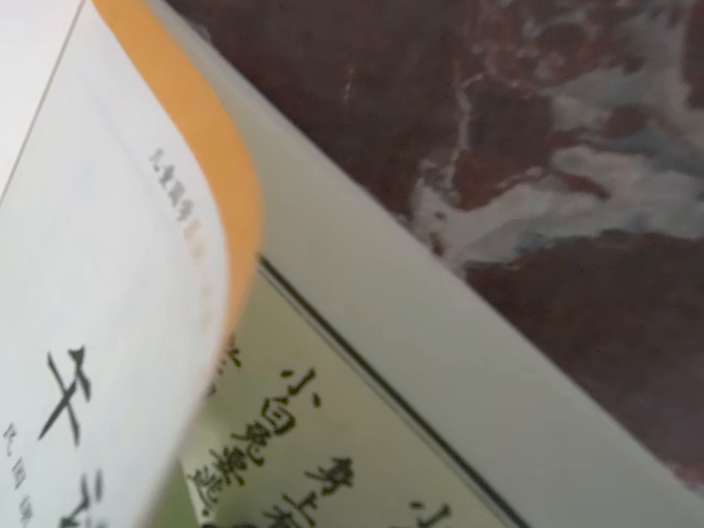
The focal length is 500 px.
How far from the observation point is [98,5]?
0.317 ft

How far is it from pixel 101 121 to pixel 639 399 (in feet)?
0.392

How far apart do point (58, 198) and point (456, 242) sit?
0.273 feet

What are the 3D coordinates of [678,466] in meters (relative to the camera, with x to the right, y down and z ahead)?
(0.062, 0.037, 0.119)

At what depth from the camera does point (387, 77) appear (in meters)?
0.103

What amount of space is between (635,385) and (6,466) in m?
0.129

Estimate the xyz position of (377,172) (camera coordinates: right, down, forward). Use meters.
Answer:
(0.004, -0.018, 0.109)

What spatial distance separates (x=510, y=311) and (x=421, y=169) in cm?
3.3

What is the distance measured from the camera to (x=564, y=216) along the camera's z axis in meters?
0.108

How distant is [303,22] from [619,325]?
8.3 cm

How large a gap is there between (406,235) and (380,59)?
0.109 feet

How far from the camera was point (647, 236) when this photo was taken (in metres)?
0.107

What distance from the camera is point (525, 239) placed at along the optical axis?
0.360 ft

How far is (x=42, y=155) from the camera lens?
9.6cm

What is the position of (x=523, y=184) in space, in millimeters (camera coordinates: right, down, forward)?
(31, -14, 107)

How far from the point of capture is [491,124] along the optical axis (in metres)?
0.104

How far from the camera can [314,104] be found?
106 mm

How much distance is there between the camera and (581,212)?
10.7 centimetres

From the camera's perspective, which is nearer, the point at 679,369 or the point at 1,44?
the point at 1,44
